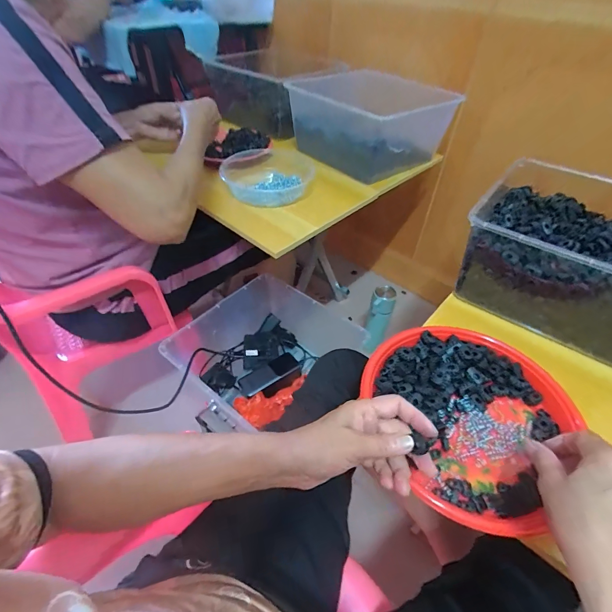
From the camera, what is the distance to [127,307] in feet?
2.089

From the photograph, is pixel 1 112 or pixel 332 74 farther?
pixel 332 74

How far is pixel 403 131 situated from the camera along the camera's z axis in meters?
0.682

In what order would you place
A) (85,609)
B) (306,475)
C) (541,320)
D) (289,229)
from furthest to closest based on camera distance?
1. (289,229)
2. (541,320)
3. (306,475)
4. (85,609)

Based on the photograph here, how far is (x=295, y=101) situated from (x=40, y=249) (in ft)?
2.129

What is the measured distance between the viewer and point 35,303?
52.8cm

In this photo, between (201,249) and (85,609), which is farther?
(201,249)

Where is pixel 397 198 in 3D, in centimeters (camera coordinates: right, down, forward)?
(29.3, -34.2, 109.8)

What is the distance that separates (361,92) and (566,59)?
509mm

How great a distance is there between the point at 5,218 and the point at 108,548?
0.445 metres

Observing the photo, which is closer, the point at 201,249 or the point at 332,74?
the point at 201,249

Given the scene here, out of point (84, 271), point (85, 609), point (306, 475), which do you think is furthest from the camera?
point (84, 271)

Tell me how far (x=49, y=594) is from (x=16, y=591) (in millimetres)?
19

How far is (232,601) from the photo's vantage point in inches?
11.68

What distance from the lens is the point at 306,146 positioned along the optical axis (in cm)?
82.4

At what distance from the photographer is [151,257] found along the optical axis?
637 mm

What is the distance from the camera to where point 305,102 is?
2.786ft

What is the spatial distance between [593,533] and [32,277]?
73.9cm

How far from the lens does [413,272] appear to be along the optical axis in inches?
53.09

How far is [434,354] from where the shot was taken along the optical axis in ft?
1.452

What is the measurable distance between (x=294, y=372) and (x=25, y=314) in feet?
1.548

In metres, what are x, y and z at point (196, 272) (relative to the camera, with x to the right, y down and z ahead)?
(-0.226, -0.069, 0.707)

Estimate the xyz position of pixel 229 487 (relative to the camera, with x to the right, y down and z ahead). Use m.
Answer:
(-0.068, 0.160, 0.304)
